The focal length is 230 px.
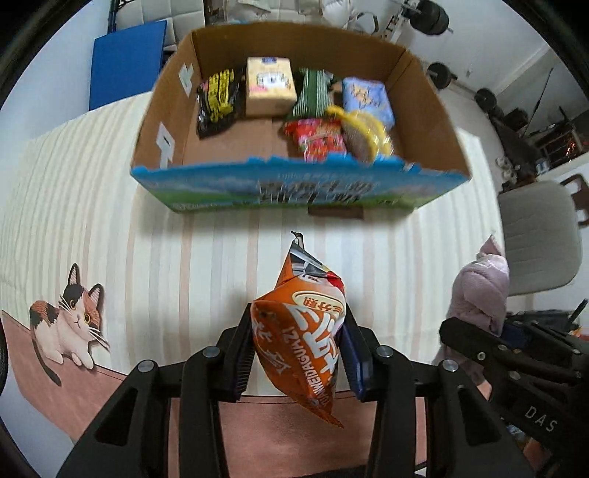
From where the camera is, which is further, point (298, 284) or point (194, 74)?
point (194, 74)

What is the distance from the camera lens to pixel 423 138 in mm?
239

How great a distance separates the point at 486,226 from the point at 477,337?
38.1 cm

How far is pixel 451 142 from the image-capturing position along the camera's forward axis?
0.630 ft

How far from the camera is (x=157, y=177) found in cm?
15.0

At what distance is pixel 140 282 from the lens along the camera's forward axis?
0.226 metres

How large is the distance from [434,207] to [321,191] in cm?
20.5

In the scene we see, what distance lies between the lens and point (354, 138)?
0.802 ft

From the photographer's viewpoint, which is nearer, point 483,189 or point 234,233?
point 234,233

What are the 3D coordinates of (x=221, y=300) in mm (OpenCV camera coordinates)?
(-83, 57, 238)

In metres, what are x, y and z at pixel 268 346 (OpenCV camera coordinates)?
(-0.012, 0.042, 0.091)

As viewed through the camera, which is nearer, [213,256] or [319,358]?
[319,358]

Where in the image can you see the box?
(302, 184)

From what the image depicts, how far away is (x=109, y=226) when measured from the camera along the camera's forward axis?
229mm

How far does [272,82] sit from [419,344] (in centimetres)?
40.7

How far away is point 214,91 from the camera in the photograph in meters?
0.238

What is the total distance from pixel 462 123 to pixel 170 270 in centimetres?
220.4

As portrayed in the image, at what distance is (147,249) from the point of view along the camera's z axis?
23.4 cm
